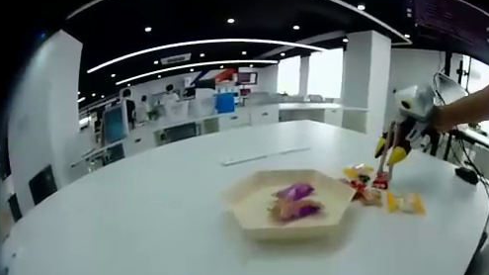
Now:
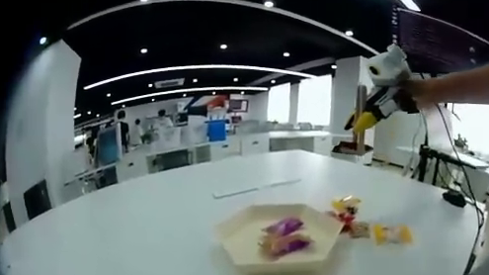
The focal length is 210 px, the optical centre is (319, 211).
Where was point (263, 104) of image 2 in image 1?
[272, 76]
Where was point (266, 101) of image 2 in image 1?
[275, 73]
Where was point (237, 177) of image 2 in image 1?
[246, 146]
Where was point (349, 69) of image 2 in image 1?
[361, 43]
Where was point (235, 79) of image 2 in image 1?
[243, 52]
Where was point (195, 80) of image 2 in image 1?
[202, 55]
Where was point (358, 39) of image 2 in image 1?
[370, 13]
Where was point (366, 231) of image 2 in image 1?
[379, 200]
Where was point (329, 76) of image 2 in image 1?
[340, 49]
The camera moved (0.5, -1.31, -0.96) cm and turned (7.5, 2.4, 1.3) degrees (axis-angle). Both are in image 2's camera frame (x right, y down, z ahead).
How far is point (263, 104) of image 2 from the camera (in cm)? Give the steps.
In image 1: (272, 76)
Lens distortion: too large to triangulate
Estimated depth ≈ 564.1 cm
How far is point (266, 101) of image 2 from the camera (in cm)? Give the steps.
In image 1: (275, 73)
Lens distortion: too large to triangulate
Estimated depth ≈ 563.6 cm
